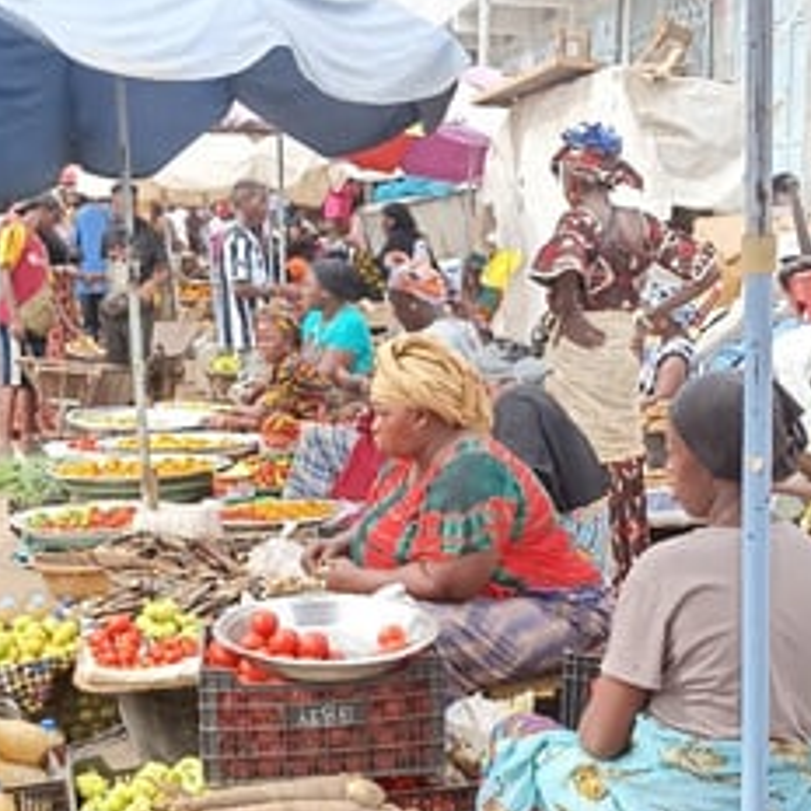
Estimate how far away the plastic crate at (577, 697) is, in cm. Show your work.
Edges: (592, 655), (564, 727)
Actual size ≈ 24.6 cm
Size in the image = √((592 - 564)² + (727 - 655)²) = 77 px
Focal length ≈ 1610 px
Distance from the camera = focal length × actual size / size in the image = 1610 × 24.6 / 77 = 514.4 cm
